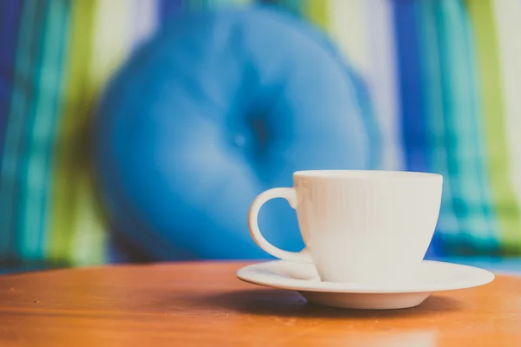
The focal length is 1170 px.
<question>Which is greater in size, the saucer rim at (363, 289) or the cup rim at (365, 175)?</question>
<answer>saucer rim</answer>
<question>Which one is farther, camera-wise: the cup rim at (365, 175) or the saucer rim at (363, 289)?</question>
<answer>cup rim</answer>
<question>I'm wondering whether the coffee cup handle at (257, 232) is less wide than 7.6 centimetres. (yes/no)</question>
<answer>Yes.</answer>
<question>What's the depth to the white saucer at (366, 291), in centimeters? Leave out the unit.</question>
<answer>63.5</answer>
